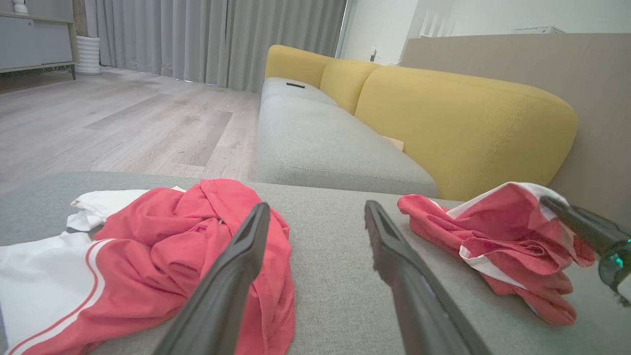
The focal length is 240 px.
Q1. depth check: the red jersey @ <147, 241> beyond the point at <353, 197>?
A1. no

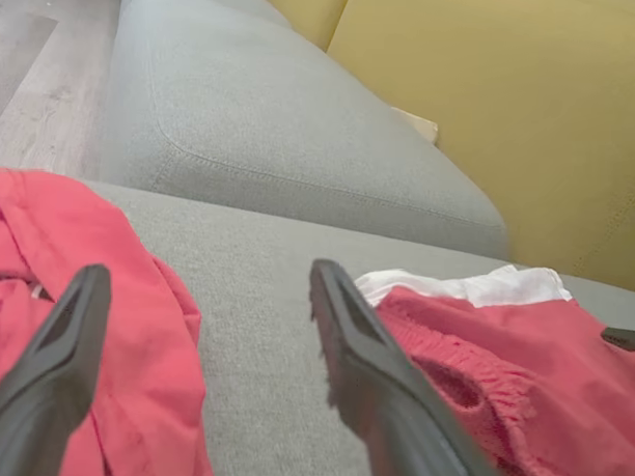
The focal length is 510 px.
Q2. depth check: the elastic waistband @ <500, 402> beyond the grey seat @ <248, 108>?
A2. no

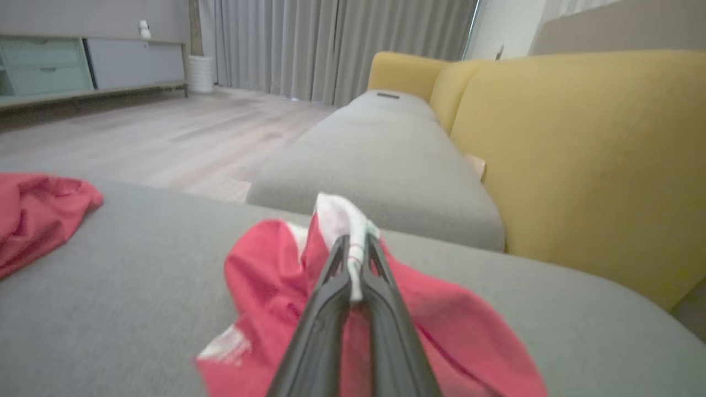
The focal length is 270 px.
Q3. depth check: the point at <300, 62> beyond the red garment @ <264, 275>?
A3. yes

